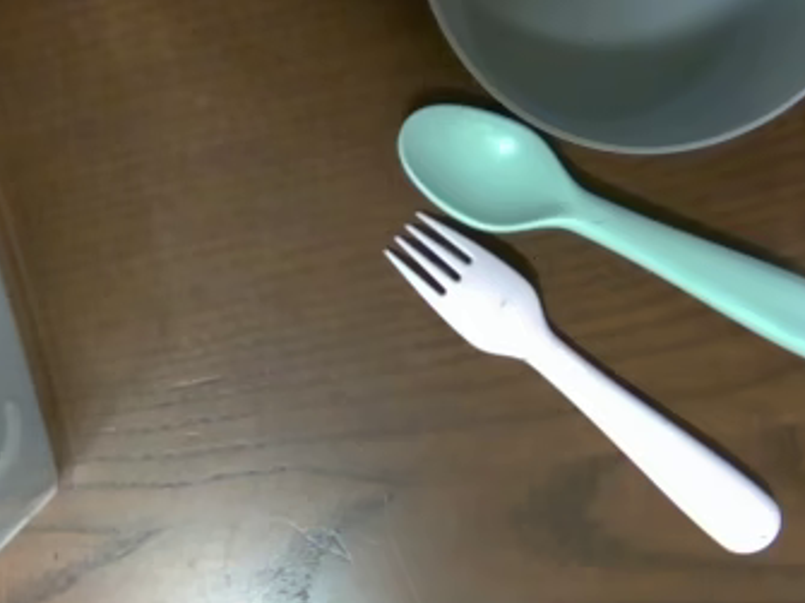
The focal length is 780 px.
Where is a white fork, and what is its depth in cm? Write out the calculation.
Location: (476, 291)
Endpoints: (408, 235), (768, 543)
Size in pixels = sqrt((768 - 408)**2 + (543 - 235)**2) = 474 px
Physical size ~ 15.7 cm
Depth = focal length * physical size / size in pixels = 780 * 15.7 / 474 = 25.8 cm
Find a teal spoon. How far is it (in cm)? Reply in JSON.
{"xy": [481, 166], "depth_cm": 23.5}
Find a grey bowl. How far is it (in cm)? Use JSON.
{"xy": [637, 70], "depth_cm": 23.5}
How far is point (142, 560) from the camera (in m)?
0.273
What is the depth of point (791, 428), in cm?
25.5
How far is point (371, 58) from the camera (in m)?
0.239
